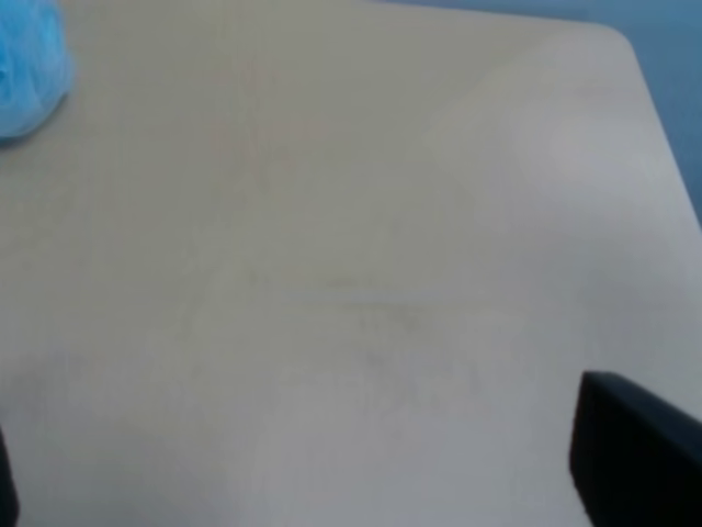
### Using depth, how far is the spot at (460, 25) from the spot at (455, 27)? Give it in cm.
0.6 centimetres

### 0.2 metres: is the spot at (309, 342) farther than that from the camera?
yes

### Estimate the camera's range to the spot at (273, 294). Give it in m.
0.425 metres

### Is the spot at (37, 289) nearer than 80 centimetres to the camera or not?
yes

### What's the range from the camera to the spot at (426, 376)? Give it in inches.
16.0 inches

